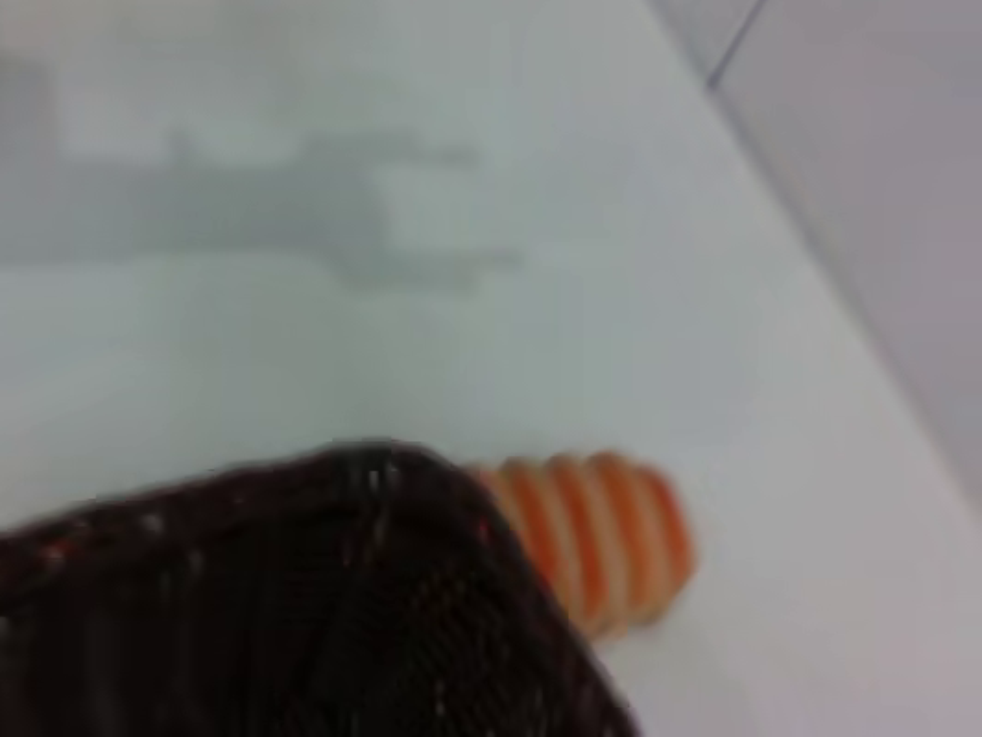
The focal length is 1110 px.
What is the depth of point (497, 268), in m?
0.496
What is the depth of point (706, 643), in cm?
40.1
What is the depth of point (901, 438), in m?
0.492
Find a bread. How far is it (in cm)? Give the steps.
Location: (598, 523)
Edge pixels: (557, 456), (660, 614)
Span in the image = √((660 - 557)² + (614 - 456)²) = 189 px
Real span ≈ 6.2 cm
Distance = focal length · real span / span in the image = 1110 · 6.2 / 189 = 36.4 cm
